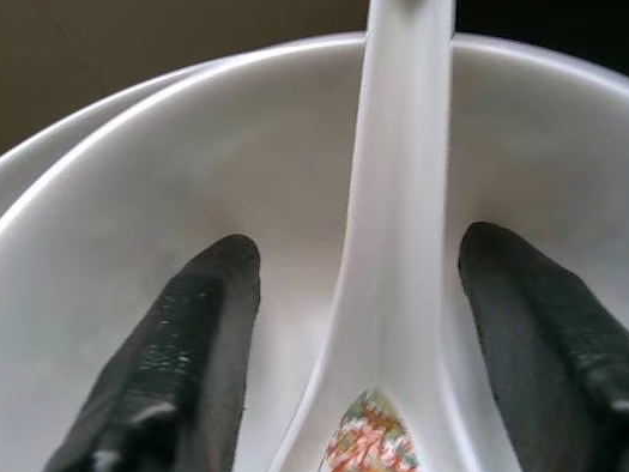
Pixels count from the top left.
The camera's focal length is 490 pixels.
camera depth of the white bowl at (582, 159) - 9.3 centimeters.
camera depth of pixel (62, 302) - 9.5 centimeters.
camera depth of the white ceramic spoon at (401, 147) - 9.1 centimeters.
camera depth of pixel (477, 48) - 8.7 centimeters.
camera depth of pixel (510, 302) - 8.1 centimeters.
camera depth of pixel (82, 289) - 9.7 centimeters.
pixel (4, 254) z distance from camera - 9.0 centimeters.
est. distance the white ceramic spoon at (401, 147) to pixel (510, 302) - 3.4 centimeters.
